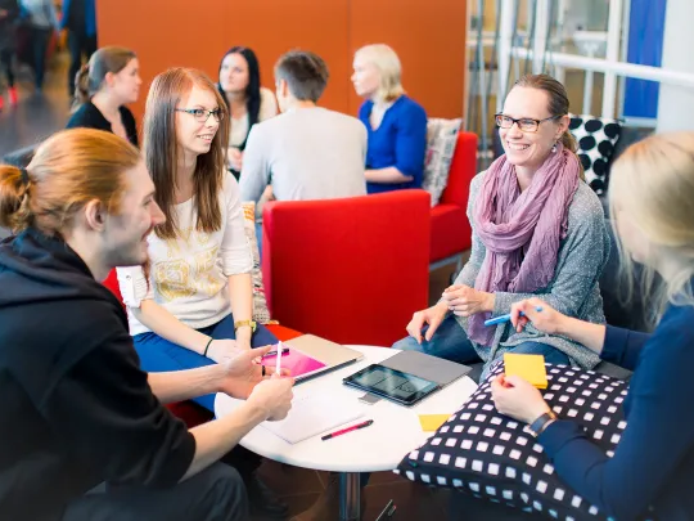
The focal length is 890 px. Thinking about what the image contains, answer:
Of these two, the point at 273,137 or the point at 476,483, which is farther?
the point at 273,137

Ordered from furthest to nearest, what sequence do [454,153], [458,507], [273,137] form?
1. [454,153]
2. [273,137]
3. [458,507]

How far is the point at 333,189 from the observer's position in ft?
12.9

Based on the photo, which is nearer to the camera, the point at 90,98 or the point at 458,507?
the point at 458,507

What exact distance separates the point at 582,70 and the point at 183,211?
3484mm

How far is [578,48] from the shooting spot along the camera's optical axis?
18.2 feet

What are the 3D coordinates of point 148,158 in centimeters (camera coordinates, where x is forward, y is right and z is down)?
(272, -61, -31)

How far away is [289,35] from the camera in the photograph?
6404 millimetres

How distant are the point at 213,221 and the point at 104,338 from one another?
1183 mm

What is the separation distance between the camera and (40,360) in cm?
157

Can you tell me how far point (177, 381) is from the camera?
82.3 inches

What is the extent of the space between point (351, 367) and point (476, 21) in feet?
16.9

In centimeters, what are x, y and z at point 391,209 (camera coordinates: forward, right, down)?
(325, 16, -19)

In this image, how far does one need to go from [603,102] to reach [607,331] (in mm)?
3356

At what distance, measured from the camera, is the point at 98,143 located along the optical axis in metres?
1.77

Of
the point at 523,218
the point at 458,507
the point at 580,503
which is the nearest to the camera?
the point at 580,503

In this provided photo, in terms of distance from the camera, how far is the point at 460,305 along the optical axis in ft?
8.57

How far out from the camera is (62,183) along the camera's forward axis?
1724mm

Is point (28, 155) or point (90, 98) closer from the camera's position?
point (28, 155)

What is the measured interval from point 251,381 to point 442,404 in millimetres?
485

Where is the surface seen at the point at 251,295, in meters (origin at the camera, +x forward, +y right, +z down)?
(2.87, -0.31, 0.11)

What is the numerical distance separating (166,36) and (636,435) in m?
5.24

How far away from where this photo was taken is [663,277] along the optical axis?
1653 mm
